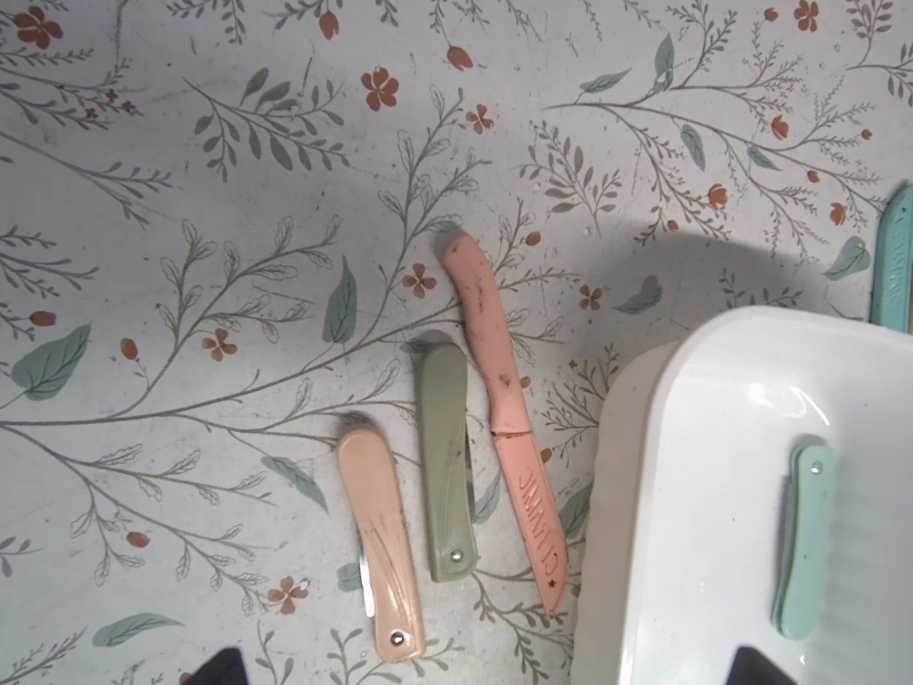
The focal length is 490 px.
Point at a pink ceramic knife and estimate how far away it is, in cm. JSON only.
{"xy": [463, 259], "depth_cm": 21.8}
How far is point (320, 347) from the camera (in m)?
0.21
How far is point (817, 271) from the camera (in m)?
0.27
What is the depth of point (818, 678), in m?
0.26
